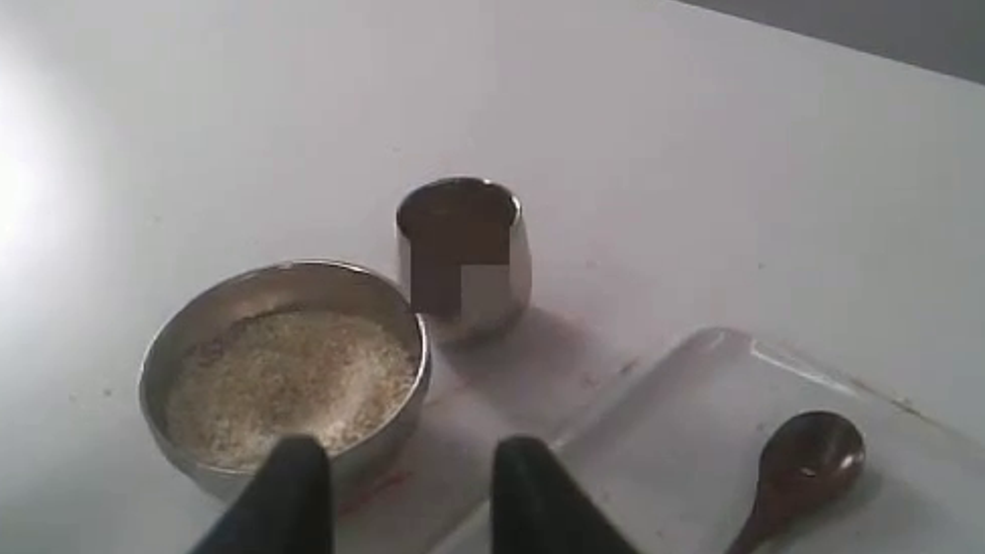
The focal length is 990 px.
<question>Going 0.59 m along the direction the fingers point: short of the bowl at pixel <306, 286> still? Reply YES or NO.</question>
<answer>NO</answer>
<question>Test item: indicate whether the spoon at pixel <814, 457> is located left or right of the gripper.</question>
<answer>right</answer>
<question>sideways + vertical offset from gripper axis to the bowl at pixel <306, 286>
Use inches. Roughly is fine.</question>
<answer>left by 2 in, down by 5 in</answer>
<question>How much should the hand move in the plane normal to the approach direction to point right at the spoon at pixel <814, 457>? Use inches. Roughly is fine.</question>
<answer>right by 8 in, down by 7 in</answer>
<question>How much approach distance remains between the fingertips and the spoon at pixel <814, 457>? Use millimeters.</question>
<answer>299 mm</answer>
